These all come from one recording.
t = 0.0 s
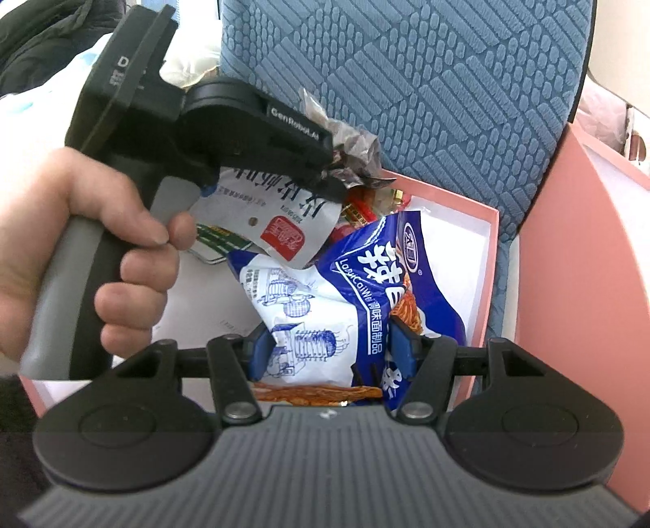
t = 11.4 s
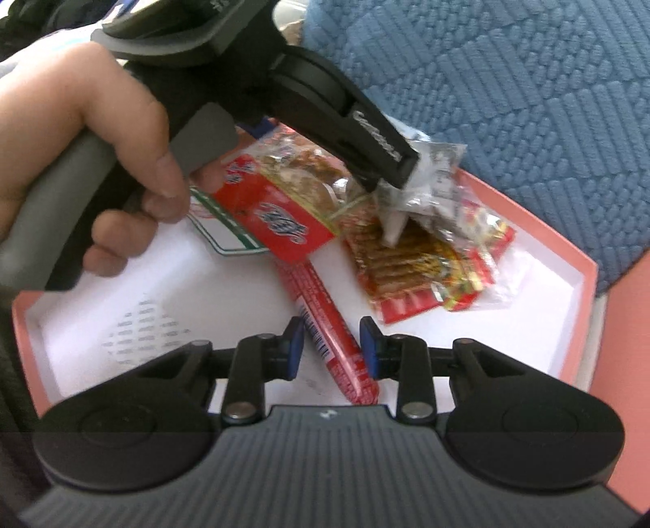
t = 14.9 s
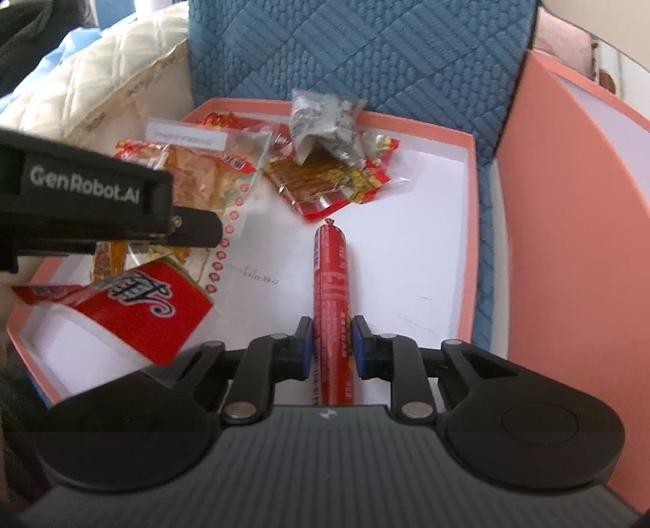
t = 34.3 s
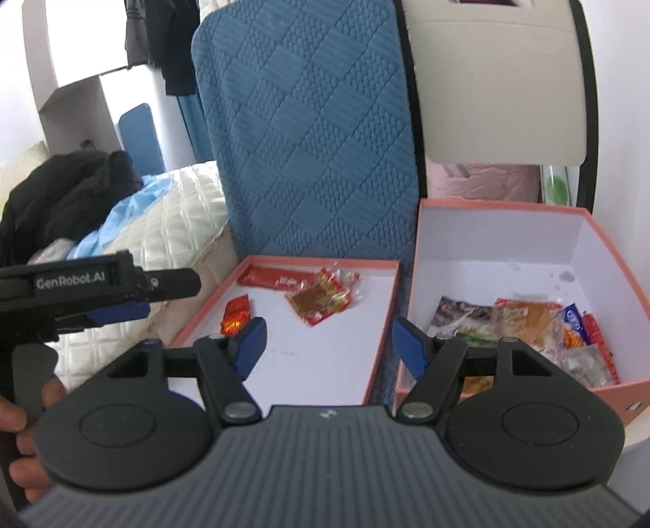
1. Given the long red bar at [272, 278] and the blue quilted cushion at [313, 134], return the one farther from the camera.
The long red bar.
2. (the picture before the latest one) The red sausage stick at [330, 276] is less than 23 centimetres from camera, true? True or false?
True.
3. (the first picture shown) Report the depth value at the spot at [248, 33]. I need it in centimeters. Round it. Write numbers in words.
Twenty-nine centimetres.
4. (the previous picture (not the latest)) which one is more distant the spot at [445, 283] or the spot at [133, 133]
The spot at [133, 133].
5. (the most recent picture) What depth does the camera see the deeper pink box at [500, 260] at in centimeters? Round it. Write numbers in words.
Forty-five centimetres.
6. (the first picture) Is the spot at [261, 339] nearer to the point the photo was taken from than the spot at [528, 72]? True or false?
True.
